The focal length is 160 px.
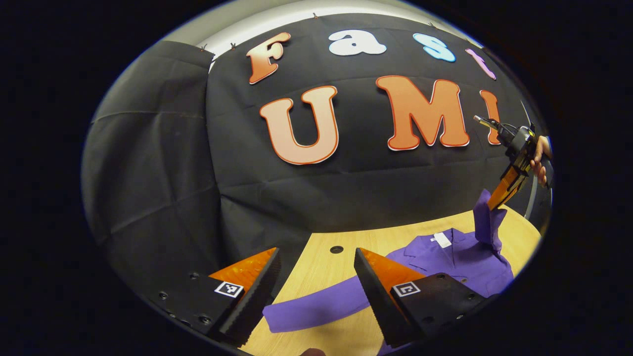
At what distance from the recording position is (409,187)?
1.874 feet

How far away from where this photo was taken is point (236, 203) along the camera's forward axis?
776 mm

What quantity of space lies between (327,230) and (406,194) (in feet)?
1.36

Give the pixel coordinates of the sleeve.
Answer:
(486,222)

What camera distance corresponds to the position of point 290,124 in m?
0.60

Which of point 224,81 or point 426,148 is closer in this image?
point 426,148

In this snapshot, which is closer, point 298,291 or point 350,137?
point 298,291

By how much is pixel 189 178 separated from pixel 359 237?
0.83 m

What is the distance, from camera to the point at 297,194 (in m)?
0.70

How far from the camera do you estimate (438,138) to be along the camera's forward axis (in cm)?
45.4

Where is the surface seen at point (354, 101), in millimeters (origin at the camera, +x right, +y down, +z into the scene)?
(144, -339, 500)

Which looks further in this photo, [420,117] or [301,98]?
[301,98]

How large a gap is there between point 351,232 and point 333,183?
28.0cm

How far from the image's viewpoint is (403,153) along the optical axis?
523 millimetres

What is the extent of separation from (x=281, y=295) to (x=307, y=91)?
0.82 meters

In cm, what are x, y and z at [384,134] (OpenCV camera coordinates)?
(25.3, -19.7, 51.6)

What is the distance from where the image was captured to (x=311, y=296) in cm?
34.8

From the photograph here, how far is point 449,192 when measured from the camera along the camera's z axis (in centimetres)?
53.0
